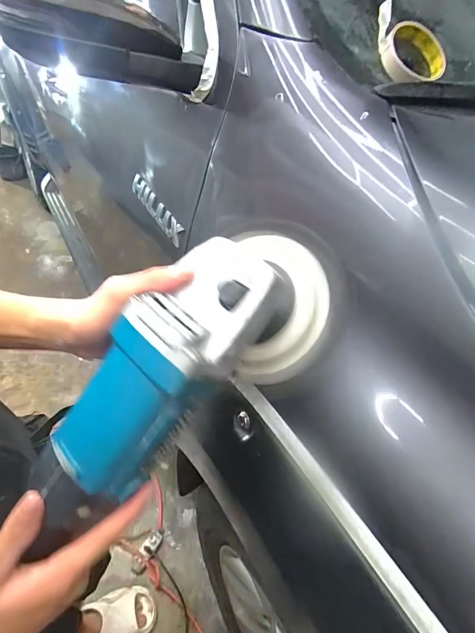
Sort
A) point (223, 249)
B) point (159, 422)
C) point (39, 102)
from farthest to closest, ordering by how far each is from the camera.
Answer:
point (39, 102)
point (223, 249)
point (159, 422)

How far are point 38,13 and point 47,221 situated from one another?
1.916 meters

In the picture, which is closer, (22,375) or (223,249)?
(223,249)

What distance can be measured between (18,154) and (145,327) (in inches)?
104.51

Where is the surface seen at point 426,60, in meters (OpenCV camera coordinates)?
(0.258, -0.349, 0.483)

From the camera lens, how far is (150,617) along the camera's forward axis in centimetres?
96.6

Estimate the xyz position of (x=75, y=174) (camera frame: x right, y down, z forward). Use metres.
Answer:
(-0.838, -0.735, 1.803)

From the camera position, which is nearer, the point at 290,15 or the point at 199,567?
the point at 290,15

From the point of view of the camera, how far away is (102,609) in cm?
94.0

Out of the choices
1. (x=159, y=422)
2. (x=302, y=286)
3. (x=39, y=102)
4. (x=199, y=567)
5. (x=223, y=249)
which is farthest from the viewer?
(x=39, y=102)

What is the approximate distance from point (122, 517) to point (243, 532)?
0.607 feet

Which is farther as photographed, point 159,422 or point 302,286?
point 302,286

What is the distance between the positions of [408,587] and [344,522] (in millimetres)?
58

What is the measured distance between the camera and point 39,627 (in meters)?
0.263

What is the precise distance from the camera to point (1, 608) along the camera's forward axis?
0.802ft

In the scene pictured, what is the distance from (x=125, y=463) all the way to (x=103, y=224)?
6.485 ft

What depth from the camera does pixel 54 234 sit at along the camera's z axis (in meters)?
2.081

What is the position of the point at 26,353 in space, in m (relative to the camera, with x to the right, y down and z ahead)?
(-0.881, 0.157, 1.471)

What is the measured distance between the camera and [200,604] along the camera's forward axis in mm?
996

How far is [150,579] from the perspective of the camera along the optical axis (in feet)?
3.392

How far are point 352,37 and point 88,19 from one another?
33.1cm

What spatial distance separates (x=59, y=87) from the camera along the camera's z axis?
3.177 ft

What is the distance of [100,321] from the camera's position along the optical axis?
27.5cm
